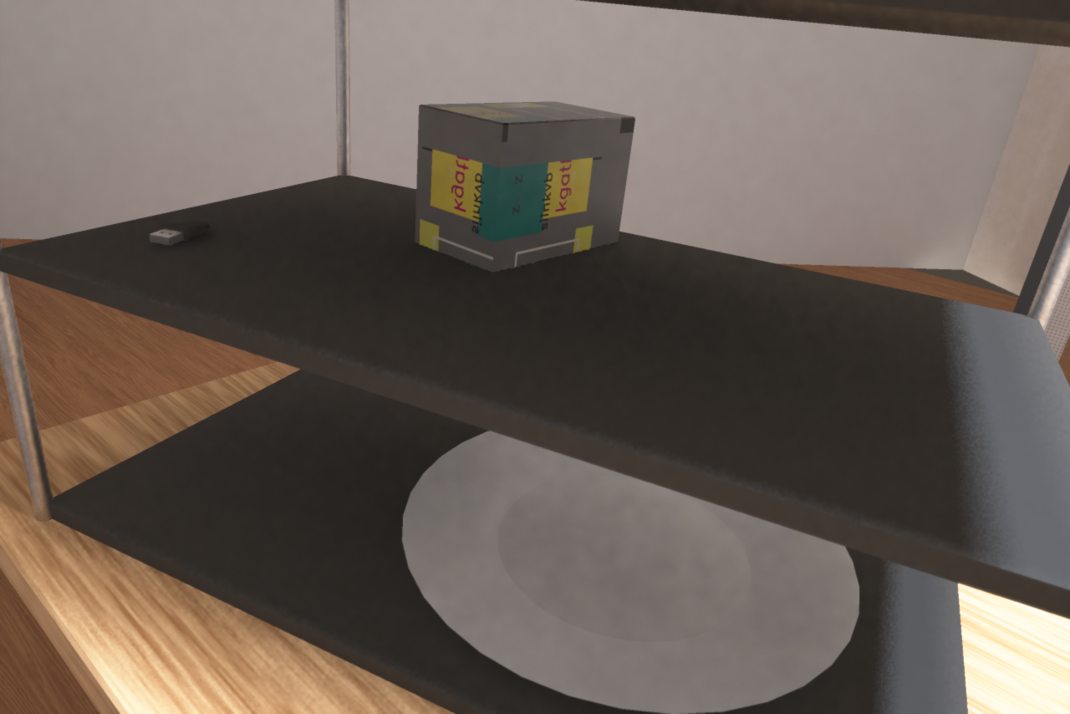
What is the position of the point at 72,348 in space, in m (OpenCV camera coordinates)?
(-1.624, -0.031, 2.656)

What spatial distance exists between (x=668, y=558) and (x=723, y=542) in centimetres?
4.1

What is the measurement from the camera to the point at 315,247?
42.7cm

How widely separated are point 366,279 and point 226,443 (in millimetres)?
198

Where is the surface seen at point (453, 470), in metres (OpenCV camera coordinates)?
(-0.051, 0.072, 0.478)

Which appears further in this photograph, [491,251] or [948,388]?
[491,251]

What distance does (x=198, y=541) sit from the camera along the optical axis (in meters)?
0.42

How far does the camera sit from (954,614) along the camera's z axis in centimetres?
42.2

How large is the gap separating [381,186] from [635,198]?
3.71m

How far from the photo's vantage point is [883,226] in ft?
14.83

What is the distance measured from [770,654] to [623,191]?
28.0 centimetres

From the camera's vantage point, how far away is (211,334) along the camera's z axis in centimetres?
32.6

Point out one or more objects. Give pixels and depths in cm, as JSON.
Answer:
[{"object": "box", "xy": [519, 181], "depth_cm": 40.5}]

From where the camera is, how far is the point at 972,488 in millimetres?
256

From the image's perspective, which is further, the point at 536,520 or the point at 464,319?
the point at 536,520

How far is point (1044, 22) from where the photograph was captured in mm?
183

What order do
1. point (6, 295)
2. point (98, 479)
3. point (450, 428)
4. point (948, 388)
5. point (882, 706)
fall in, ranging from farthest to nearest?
point (450, 428)
point (98, 479)
point (6, 295)
point (882, 706)
point (948, 388)

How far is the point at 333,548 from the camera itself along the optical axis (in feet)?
1.39
